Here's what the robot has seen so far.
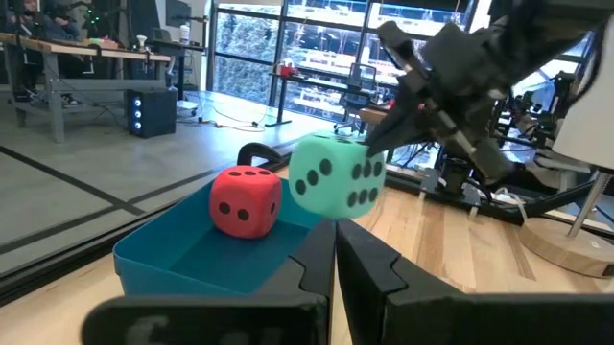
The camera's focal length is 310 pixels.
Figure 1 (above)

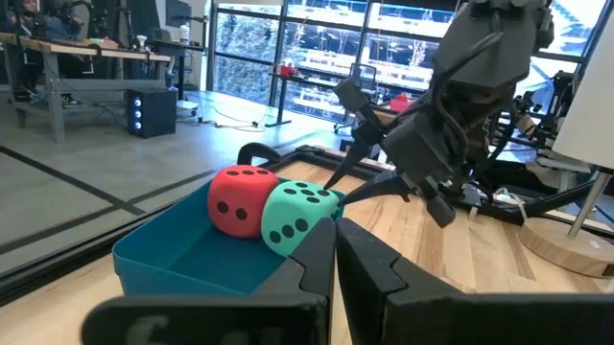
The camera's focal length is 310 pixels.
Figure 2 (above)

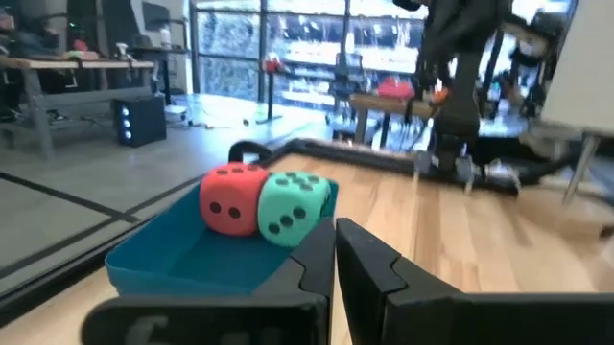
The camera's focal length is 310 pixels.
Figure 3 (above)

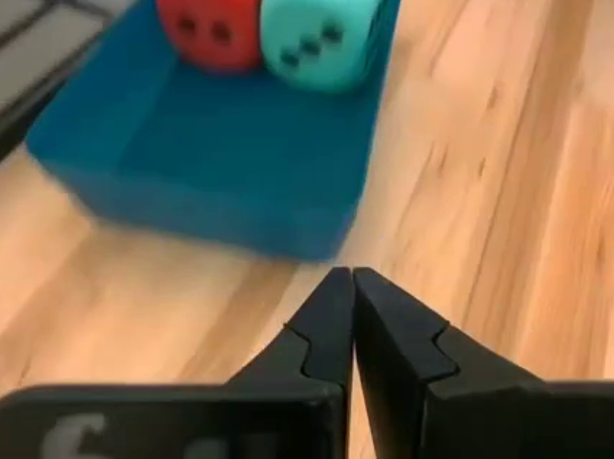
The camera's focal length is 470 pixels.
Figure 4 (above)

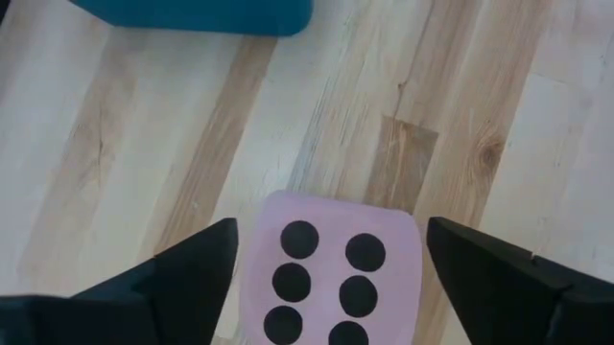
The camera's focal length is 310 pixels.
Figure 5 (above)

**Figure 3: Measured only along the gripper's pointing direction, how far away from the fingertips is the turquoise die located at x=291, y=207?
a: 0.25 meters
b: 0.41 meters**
a: 0.25 meters

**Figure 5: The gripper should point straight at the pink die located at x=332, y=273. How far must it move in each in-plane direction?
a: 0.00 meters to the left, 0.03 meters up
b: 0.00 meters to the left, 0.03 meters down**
b: 0.00 meters to the left, 0.03 meters down

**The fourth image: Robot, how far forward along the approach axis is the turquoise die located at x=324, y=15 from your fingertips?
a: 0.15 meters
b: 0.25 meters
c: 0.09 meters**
b: 0.25 meters

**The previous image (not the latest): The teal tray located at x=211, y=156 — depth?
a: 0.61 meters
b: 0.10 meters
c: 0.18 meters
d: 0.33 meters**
d: 0.33 meters

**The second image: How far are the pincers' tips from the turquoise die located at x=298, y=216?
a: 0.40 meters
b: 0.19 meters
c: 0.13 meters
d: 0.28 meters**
d: 0.28 meters

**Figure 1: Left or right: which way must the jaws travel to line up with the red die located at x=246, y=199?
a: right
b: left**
b: left

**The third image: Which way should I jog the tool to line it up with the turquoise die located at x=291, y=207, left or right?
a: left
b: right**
a: left

